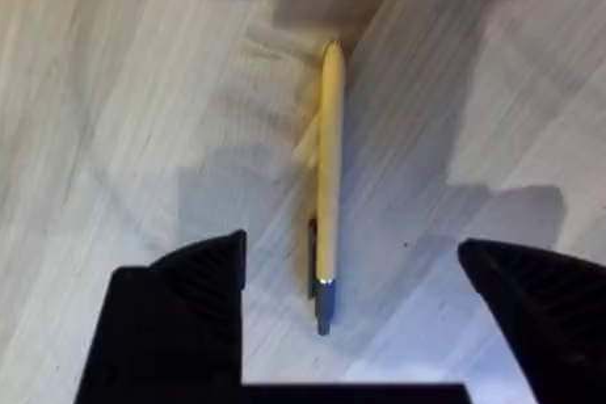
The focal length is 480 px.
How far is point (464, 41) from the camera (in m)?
0.204
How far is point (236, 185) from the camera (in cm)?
24.0
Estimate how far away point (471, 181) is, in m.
0.225
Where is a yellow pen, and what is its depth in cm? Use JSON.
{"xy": [323, 227], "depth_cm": 23.5}
